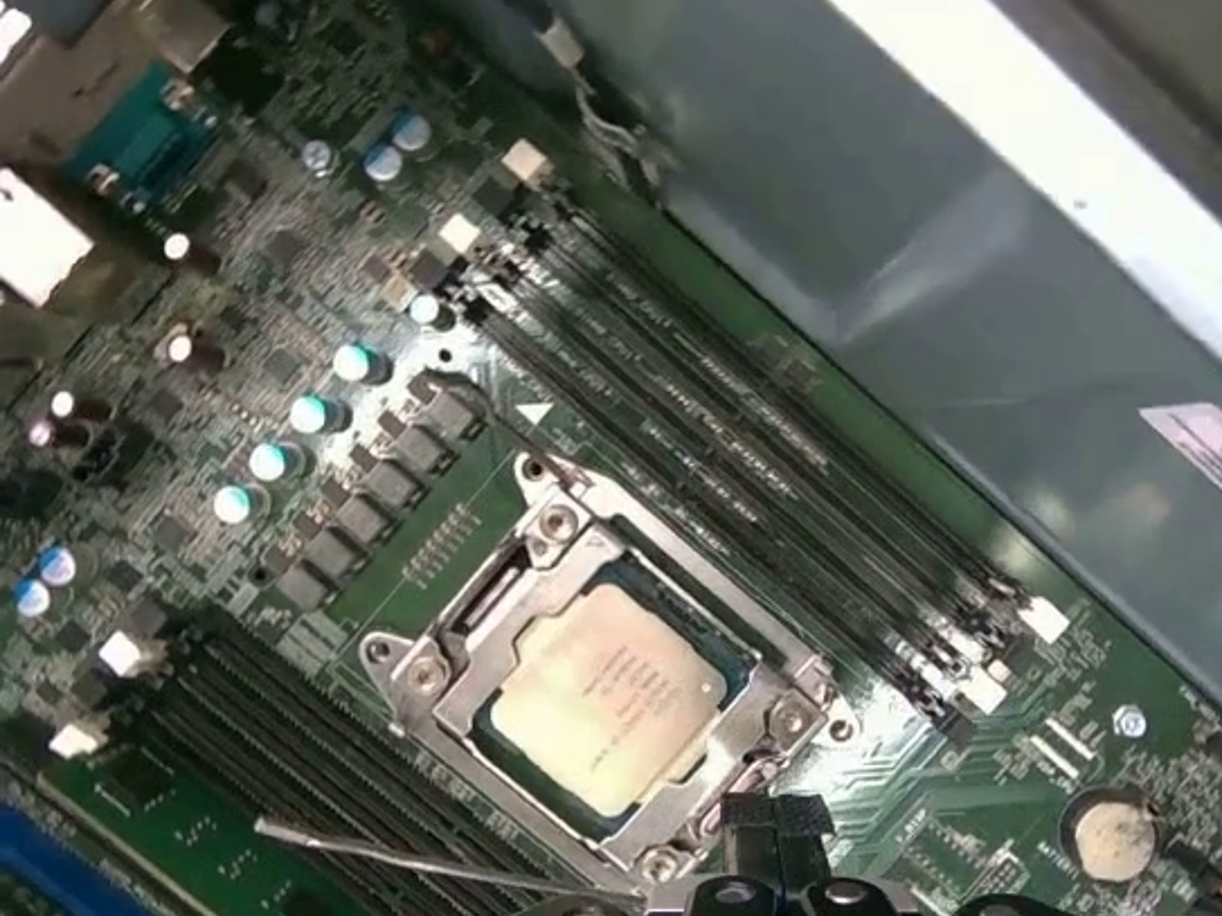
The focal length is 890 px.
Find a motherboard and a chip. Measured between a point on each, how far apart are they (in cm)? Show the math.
Motherboard: at (442, 523), depth ≈ 20.7 cm
Chip: at (608, 676), depth ≈ 20.3 cm
Difference in the image plane ≈ 5.2 cm
Depth difference = 20.7 - 20.3 = 0.4 cm
Distance = √(difference in the image plane² + depth difference²) = √(5.2² + 0.4²) = 5.2 cm
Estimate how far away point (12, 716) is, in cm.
20.5
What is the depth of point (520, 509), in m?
0.208
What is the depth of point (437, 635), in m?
0.206
